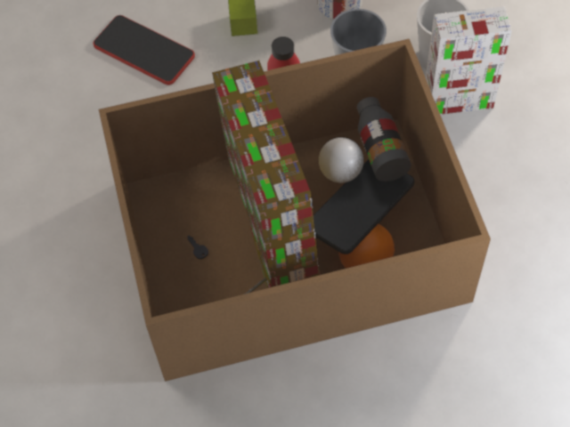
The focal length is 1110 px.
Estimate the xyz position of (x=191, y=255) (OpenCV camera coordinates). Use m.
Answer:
(-0.122, 0.055, 1.446)

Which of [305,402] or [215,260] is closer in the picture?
[305,402]

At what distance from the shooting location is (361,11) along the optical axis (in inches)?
60.44

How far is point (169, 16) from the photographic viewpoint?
1.649m

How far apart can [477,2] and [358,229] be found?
47.7 cm

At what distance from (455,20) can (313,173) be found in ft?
0.909

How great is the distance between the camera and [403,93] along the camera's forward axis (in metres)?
1.473

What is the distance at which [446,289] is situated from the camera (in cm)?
134.7

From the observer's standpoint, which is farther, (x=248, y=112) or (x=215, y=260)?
(x=215, y=260)

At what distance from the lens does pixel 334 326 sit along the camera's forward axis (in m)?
1.355

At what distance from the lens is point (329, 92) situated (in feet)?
4.739

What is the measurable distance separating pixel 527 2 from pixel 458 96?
0.237 meters

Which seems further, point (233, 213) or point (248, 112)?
point (233, 213)

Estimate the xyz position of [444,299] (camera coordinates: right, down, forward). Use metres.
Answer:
(0.198, 0.107, 1.372)

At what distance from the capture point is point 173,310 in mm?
1408

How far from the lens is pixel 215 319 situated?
1.249 metres

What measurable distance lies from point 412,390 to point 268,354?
183mm

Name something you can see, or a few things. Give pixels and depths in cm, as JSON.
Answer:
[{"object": "block", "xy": [242, 17], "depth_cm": 159.4}, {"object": "phone", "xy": [358, 209], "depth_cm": 138.7}, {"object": "key", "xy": [198, 248], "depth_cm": 144.7}, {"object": "ball", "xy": [340, 160], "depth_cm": 137.9}]
